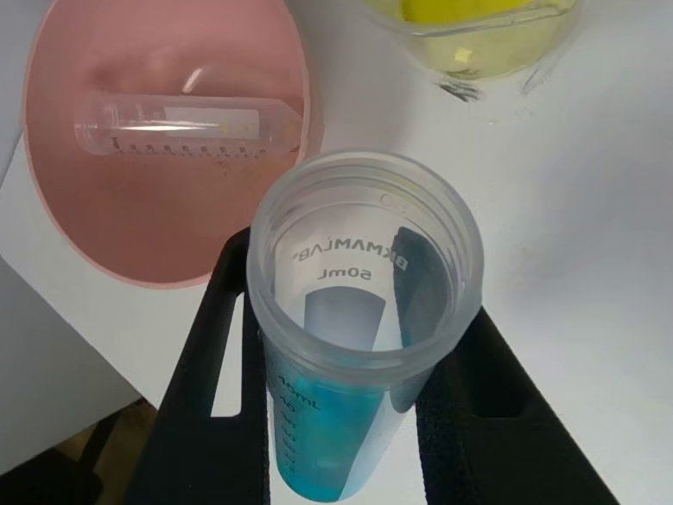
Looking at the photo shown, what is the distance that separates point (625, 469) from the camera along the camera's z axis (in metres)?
0.26

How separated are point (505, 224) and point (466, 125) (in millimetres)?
49

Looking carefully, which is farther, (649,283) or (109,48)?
(109,48)

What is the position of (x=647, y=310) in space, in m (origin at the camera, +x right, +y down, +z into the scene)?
(0.133, 0.025, 0.251)

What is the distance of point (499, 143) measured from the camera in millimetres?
263

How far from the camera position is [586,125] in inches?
9.87

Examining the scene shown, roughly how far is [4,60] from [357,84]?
208 millimetres

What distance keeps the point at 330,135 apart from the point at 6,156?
0.23 meters

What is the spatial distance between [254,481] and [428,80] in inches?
9.23

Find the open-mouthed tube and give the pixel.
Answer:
[333,426]

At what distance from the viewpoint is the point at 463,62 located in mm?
262

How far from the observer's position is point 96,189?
0.28 metres

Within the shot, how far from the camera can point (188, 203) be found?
0.989 feet

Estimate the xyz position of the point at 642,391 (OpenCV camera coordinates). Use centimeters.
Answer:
(13.3, 6.1, 25.5)

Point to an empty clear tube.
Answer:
[186,127]

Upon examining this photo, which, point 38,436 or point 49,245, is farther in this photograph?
point 38,436

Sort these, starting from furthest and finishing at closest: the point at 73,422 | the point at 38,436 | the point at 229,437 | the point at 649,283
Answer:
1. the point at 73,422
2. the point at 38,436
3. the point at 649,283
4. the point at 229,437

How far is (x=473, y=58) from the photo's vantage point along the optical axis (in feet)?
0.86

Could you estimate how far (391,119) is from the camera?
278 mm
